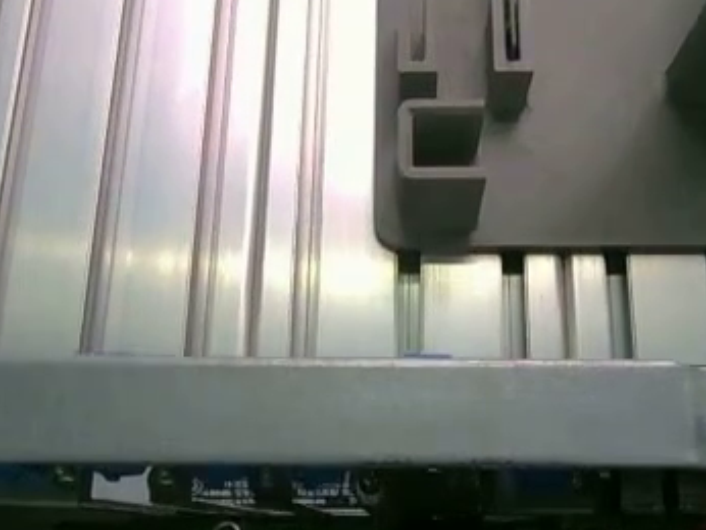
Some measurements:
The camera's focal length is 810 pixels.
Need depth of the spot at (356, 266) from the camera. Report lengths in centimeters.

30.8 cm.

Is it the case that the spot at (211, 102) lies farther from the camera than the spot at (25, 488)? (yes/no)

Yes.

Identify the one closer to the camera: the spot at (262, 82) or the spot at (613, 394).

The spot at (613, 394).

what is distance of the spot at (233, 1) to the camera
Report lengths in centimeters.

35.0 cm.

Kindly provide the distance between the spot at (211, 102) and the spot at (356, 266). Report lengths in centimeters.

9.2 cm.

